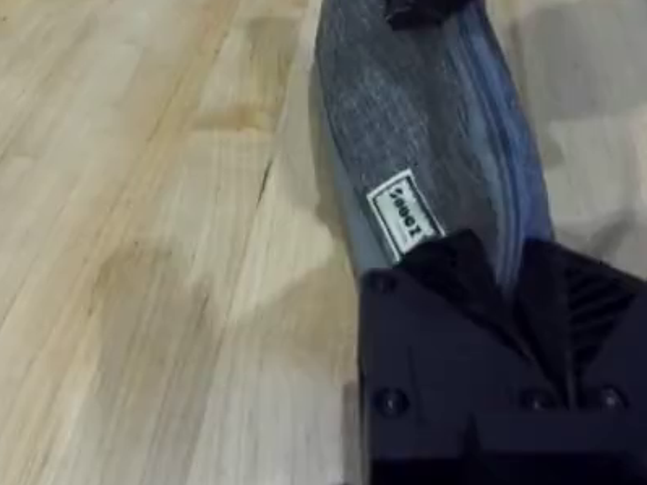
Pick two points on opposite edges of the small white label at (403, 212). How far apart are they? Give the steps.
Real span: about 2.0 cm
Edges: (380, 225), (425, 201)
Apparent span = sqrt((425 - 380)^2 + (225 - 201)^2) = 51 px
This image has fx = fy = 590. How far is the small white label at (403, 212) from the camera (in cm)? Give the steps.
Distance from the camera = focal length * real span / apparent span = 590 * 2.0 / 51 = 23.1 cm
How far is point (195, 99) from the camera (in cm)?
32.8
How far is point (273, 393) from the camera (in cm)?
22.1
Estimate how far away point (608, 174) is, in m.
0.291
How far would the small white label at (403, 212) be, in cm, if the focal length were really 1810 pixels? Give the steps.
Distance from the camera = focal length * real span / apparent span = 1810 * 2.0 / 51 = 71.0 cm
